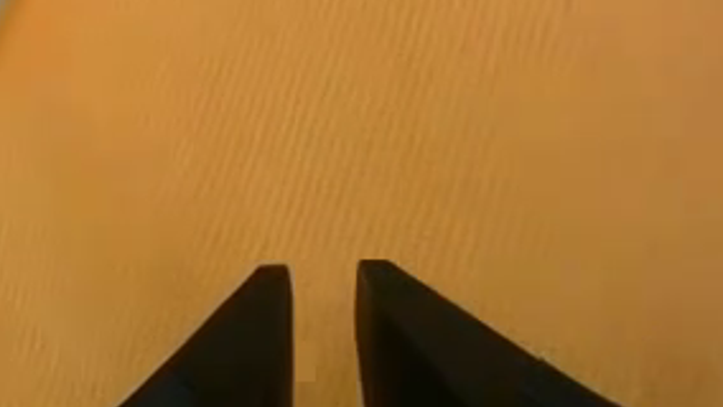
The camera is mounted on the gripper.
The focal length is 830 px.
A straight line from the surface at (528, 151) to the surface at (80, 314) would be 0.081 m long.
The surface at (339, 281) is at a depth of 0.137 m.
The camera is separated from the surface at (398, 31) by 0.147 m.
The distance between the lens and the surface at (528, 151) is 0.139 m.
